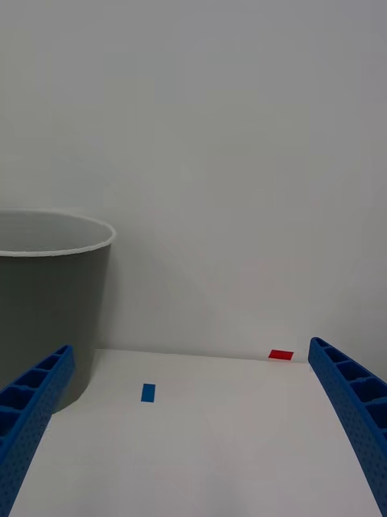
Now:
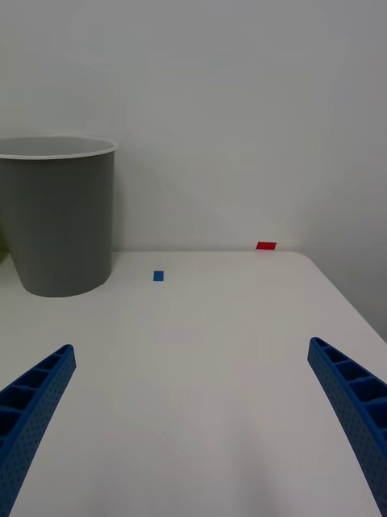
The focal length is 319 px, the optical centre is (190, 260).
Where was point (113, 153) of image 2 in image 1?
[110, 244]
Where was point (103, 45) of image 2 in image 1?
[115, 122]
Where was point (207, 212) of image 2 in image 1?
[215, 311]
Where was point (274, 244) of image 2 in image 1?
[291, 353]
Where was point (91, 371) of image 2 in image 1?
out of view
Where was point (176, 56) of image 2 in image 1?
[196, 141]
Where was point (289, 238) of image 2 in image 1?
[308, 348]
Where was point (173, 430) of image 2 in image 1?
out of view
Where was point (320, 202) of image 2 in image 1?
[347, 310]
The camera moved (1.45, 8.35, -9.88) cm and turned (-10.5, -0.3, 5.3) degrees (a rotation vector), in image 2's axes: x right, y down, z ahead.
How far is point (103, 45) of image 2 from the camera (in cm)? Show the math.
Same point in image 1: (115, 122)
Lens distortion: too large to triangulate
Depth by eye ≈ 50.8 cm
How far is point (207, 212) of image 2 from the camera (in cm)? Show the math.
Same point in image 1: (215, 311)
Lens distortion: small
Corrected for the turn = (215, 311) rotated by (10.5, 0.3, -5.3) degrees = (218, 250)
Disparity in y = 250 − 212 = 38 px
Pixels from centre = 250 − 260 = -10 px
Depth = (focal length × move down − pixels from centre × move ahead) / disparity = (319 × 8.35 − (-10) × (-9.88)) / 38 = (2663.65 − 98.8) / 38 = 2564.85 / 38 = 67.5 cm
